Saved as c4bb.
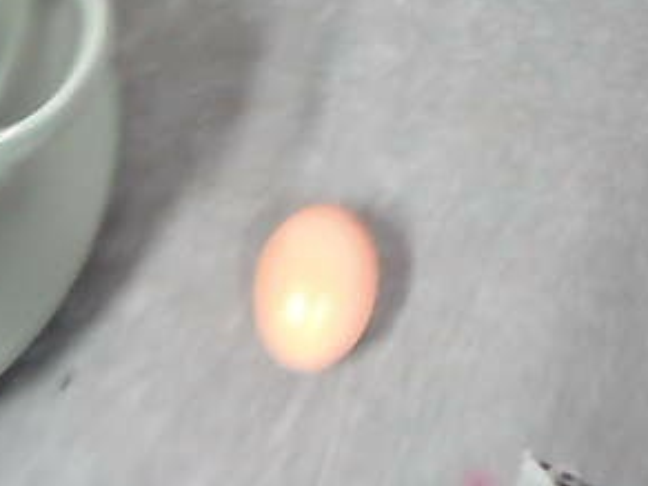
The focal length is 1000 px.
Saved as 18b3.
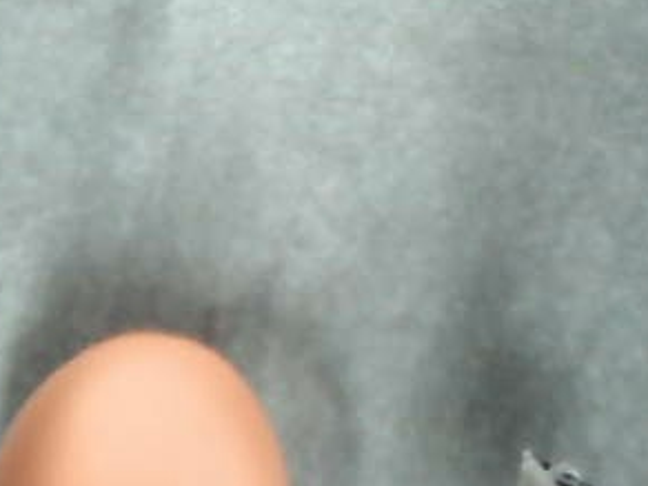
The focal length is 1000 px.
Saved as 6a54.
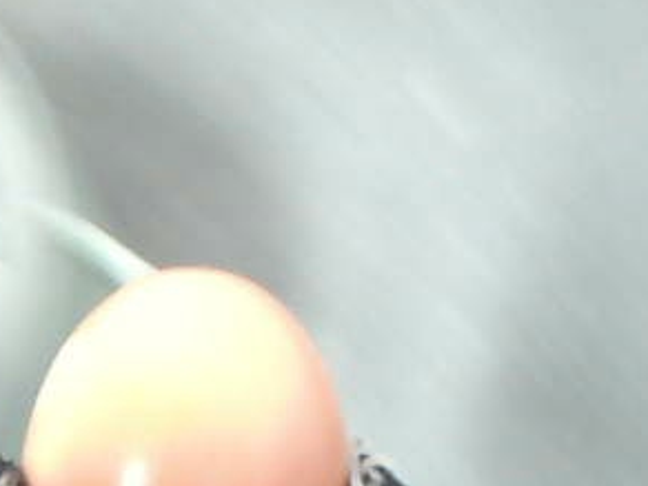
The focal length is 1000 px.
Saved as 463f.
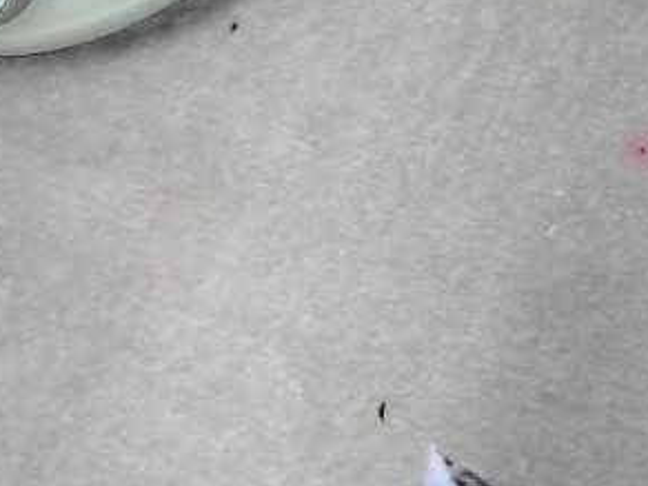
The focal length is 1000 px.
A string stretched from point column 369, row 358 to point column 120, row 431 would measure 89 millimetres.
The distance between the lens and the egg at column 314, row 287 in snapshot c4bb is 340 millimetres.
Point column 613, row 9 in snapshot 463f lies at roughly 395 millimetres from the camera.
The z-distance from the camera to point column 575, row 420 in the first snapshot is 343 millimetres.
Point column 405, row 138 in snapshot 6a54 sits 388 millimetres from the camera.
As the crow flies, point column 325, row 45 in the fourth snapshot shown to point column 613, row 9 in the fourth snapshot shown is 107 millimetres.
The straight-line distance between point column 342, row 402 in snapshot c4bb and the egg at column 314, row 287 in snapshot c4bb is 47 millimetres.
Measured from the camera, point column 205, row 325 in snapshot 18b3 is 162 millimetres away.
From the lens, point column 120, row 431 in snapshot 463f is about 334 millimetres away.
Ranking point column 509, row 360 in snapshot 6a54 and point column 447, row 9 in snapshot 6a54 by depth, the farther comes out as point column 447, row 9 in snapshot 6a54.
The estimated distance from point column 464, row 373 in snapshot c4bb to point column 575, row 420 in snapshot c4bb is 39 millimetres.
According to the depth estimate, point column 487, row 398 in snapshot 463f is 337 millimetres from the camera.
